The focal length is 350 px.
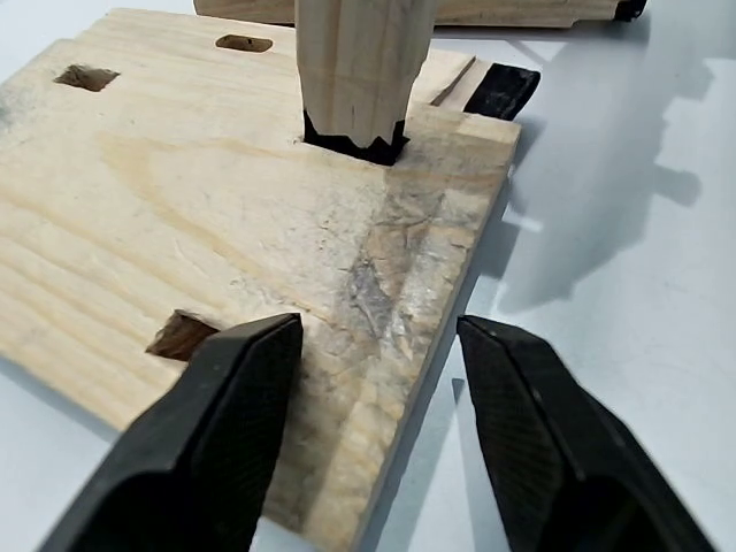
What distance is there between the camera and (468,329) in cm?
8.9

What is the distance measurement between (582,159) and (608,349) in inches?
3.48

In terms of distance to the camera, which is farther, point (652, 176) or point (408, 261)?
point (652, 176)

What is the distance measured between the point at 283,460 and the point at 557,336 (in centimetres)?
9.4

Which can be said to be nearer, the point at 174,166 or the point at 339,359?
the point at 339,359

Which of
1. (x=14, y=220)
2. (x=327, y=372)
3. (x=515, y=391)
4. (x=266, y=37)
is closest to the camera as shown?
(x=515, y=391)

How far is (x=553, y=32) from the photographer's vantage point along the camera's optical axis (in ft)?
0.646

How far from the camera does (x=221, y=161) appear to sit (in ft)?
0.426

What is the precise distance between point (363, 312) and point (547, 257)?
78mm

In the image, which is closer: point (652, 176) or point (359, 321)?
point (359, 321)

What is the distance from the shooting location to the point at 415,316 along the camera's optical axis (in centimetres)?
9.8

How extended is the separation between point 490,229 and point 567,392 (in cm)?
9.5

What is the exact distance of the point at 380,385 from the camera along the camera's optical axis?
0.091 meters

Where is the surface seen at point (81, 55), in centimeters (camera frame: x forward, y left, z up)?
(16.8, 14.4, 12.0)

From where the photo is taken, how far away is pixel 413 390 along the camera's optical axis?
92 millimetres

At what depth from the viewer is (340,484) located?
81 millimetres

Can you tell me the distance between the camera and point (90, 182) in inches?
5.02

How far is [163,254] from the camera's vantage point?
112mm

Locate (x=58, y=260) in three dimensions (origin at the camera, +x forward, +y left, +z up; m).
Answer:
(0.113, 0.103, 0.013)

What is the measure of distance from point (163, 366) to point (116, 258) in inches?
1.71

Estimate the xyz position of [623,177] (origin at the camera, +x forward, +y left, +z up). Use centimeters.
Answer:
(14.6, -10.4, 5.1)

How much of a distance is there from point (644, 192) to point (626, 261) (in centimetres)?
3.7

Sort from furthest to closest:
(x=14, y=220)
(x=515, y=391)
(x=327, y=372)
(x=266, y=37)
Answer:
1. (x=266, y=37)
2. (x=14, y=220)
3. (x=327, y=372)
4. (x=515, y=391)
